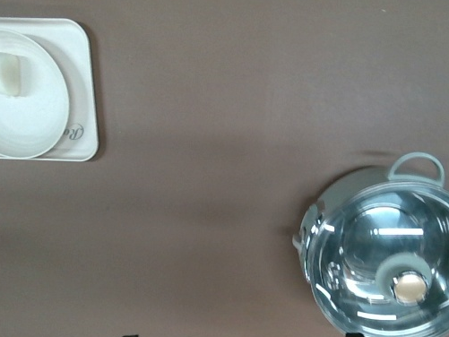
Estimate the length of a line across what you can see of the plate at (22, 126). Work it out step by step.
Real span ~ 19.9 cm
Edges: (23, 35), (23, 158)
Span in pixels = 158 - 35 = 123 px
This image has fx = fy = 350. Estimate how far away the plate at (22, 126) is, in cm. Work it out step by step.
Depth = focal length * real span / span in pixels = 350 * 19.9 / 123 = 56.6 cm
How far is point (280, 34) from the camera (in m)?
0.53
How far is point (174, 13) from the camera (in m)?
0.53
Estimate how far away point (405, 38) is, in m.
0.51
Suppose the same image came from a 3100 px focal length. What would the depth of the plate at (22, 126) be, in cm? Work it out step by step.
Depth = focal length * real span / span in pixels = 3100 * 19.9 / 123 = 501.5 cm
